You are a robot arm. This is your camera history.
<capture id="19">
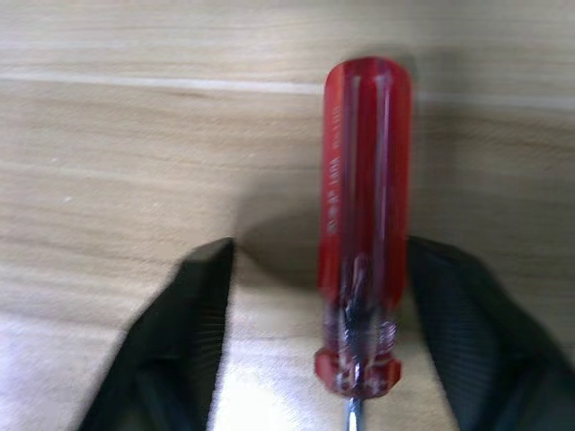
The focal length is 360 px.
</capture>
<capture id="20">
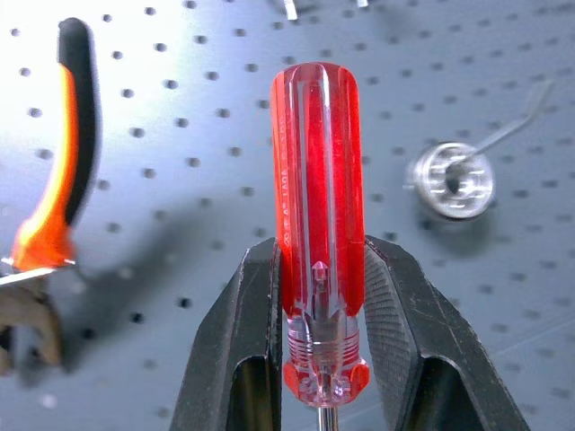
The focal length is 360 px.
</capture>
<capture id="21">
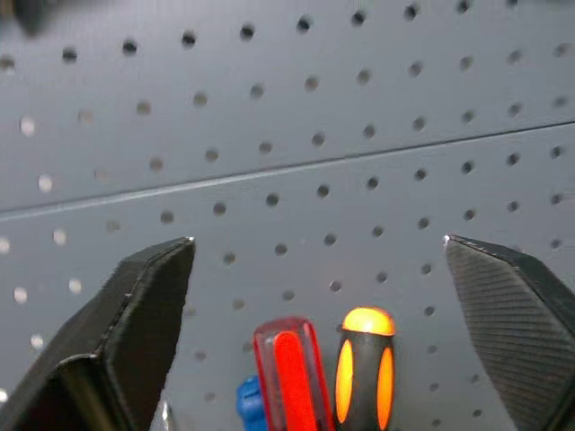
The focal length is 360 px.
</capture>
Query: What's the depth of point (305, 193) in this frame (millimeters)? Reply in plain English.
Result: That's 184 mm.
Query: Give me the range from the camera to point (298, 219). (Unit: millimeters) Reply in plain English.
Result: It's 185 mm away.
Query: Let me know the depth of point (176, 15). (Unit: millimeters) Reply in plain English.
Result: It's 162 mm away.
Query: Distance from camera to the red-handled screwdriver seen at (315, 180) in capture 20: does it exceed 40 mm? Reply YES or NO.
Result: YES
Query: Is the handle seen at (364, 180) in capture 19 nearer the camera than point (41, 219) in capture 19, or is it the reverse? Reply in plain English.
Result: Pretty sure it's the handle seen at (364, 180) in capture 19.
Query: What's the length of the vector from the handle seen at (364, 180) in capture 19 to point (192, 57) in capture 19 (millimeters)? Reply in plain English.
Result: Best guess: 69 mm.
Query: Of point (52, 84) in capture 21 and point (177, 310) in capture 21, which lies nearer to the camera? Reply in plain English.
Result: Point (177, 310) in capture 21 is nearer the lens.
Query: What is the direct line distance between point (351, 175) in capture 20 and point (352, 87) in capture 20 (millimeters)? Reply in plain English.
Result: About 23 mm, straight-line.
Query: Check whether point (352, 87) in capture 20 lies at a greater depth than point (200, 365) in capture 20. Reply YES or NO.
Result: YES
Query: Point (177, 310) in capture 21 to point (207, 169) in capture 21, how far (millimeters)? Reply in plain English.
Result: Just about 102 mm.
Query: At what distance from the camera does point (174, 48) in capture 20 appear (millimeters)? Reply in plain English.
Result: I'd say 224 mm.
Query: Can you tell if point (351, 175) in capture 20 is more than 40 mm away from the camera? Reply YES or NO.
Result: YES
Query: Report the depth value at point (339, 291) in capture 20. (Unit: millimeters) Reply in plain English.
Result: About 89 mm from the camera.
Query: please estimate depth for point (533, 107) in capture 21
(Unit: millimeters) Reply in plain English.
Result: That's 190 mm.
